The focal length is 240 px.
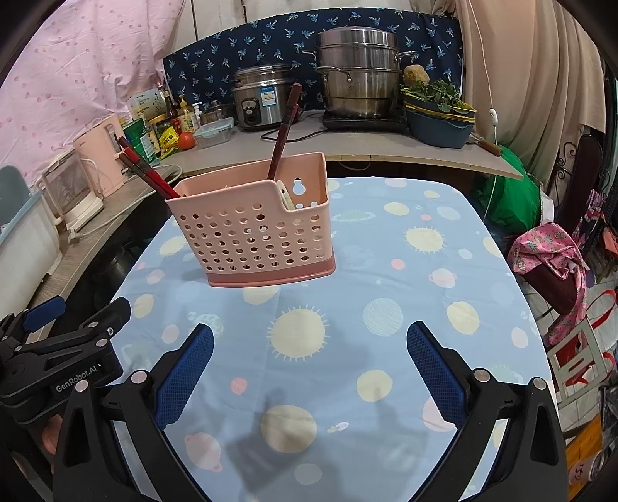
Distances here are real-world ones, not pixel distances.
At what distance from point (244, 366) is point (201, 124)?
3.628 feet

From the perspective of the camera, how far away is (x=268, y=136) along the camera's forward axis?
0.723 m

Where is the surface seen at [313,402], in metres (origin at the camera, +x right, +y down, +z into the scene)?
(0.003, 0.139, 0.203)

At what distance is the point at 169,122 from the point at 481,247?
1.176m

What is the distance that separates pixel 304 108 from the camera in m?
1.001

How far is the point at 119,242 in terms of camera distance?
1.795 feet

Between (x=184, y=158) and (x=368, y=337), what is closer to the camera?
(x=368, y=337)

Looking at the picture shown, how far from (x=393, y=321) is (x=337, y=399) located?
108 mm

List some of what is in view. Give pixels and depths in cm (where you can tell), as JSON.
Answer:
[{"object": "beige curtain", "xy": [522, 77]}, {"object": "counter", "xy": [348, 149], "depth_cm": 57.2}, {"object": "rice cooker", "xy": [263, 97], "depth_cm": 69.3}]

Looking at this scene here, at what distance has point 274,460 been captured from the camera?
0.162 metres

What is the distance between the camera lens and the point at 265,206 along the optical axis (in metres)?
0.239

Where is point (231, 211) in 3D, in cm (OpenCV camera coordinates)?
(-8.4, -5.1, 24.0)

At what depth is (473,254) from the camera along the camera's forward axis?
31.1 centimetres

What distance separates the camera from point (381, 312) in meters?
0.265

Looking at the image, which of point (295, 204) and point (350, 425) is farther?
point (295, 204)

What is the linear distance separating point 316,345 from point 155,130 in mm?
1086

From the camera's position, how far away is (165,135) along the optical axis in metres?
0.796

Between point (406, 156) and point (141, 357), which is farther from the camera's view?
point (406, 156)
